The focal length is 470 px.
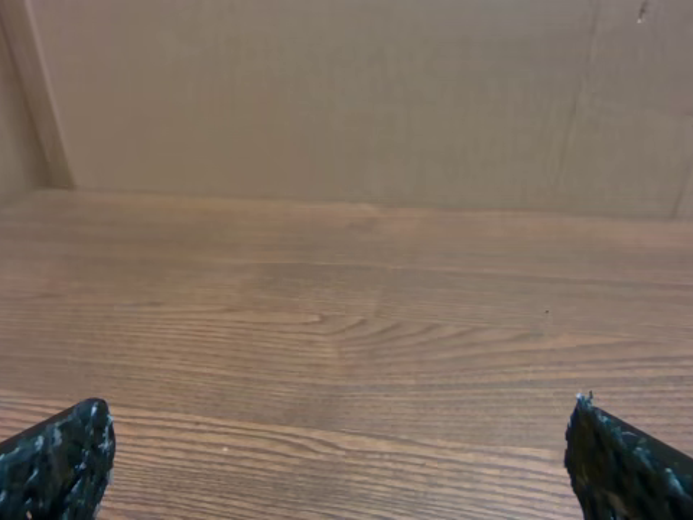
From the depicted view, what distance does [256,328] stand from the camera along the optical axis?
0.40 metres

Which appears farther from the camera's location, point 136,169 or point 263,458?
point 136,169

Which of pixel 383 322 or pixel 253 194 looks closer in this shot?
pixel 383 322

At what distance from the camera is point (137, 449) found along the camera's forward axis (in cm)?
29.2

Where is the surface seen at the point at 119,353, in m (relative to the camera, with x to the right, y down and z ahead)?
(-0.181, 0.074, 0.371)

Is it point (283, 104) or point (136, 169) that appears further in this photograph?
point (136, 169)

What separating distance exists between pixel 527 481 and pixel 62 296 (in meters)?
0.42

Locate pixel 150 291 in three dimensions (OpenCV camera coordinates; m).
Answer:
(-0.187, 0.030, 0.448)

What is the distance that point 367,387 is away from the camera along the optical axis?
0.34 metres

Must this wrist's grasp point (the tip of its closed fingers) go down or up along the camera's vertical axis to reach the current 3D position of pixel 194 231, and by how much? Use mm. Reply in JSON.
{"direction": "up", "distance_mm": 67}

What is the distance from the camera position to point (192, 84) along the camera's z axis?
0.59 meters

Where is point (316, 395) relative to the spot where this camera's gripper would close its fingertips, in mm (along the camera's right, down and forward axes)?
(-20, 61, 235)

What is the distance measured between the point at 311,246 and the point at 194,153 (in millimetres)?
238

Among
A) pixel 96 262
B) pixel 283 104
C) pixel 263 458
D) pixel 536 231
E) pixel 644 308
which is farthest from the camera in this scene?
pixel 283 104

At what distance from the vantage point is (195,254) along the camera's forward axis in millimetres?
510

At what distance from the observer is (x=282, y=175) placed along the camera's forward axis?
0.63m

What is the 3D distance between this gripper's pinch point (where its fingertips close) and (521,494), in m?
0.22

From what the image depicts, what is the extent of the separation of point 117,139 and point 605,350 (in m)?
0.63

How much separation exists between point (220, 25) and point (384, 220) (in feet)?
0.99

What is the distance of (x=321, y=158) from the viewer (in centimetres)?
61.0

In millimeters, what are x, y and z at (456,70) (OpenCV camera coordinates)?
(127, -218, 538)

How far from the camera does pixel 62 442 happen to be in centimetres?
7.8

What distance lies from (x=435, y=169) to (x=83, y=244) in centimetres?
43.0

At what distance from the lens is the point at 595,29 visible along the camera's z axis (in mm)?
499

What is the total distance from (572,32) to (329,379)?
1.476ft

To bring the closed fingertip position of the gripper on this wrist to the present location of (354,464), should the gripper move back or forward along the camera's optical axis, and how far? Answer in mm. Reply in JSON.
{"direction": "forward", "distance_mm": 186}

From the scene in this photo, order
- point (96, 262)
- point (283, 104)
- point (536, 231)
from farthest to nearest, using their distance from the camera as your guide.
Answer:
point (283, 104), point (536, 231), point (96, 262)
